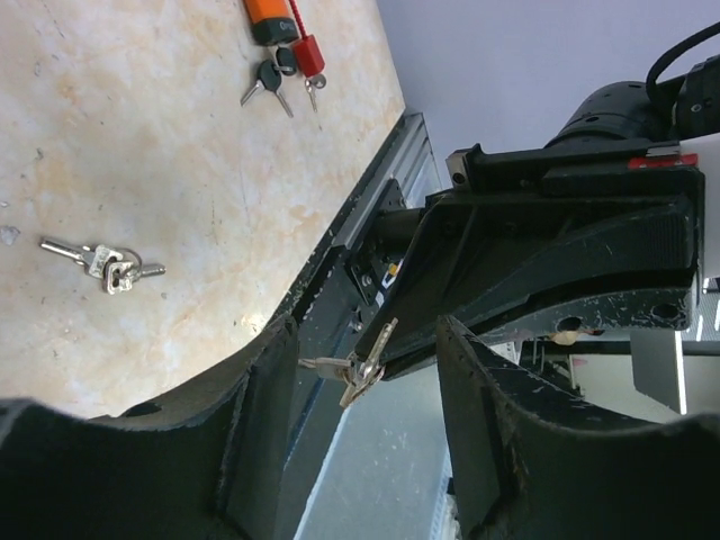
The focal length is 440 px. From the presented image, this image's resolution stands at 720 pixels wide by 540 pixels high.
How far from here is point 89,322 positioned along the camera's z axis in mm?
233

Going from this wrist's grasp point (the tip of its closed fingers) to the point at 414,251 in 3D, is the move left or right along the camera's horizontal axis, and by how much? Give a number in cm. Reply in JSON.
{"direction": "right", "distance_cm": 2.0}

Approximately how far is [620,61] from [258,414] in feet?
2.425

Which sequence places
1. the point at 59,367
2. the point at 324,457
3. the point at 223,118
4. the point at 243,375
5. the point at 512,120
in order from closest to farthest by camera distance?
the point at 243,375, the point at 59,367, the point at 223,118, the point at 324,457, the point at 512,120

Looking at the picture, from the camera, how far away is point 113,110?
25.2 centimetres

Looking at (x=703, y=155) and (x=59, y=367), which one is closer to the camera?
(x=703, y=155)

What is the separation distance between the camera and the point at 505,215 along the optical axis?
17.8 centimetres

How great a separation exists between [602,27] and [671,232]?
2.013 feet

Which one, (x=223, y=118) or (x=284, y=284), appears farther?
(x=284, y=284)

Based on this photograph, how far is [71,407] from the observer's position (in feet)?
0.729

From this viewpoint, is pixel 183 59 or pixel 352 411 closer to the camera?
pixel 183 59

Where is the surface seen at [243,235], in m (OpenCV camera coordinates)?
(-0.097, -0.028, 0.347)

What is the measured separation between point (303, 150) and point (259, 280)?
5.78 inches

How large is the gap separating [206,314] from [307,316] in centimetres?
12.5

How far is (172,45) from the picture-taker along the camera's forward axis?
0.294 meters

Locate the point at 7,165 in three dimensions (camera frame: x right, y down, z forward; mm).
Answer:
(-168, -49, 203)

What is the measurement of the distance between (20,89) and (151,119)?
73 millimetres

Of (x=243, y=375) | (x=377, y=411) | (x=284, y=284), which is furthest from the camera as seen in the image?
(x=377, y=411)

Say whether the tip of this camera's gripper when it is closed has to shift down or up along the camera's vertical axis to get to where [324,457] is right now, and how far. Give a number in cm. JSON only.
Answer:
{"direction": "down", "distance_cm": 15.9}

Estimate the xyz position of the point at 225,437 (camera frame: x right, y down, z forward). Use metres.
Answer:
(-0.023, 0.028, 0.073)

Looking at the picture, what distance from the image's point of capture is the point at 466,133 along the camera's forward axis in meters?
0.767

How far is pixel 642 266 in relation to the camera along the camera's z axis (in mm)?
150

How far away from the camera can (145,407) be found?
0.248 ft

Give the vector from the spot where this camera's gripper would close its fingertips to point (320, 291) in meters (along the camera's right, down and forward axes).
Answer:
(-0.047, 0.002, 0.289)

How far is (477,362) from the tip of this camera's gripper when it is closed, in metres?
0.055

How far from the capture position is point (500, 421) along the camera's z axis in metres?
0.074

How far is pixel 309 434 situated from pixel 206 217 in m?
0.216
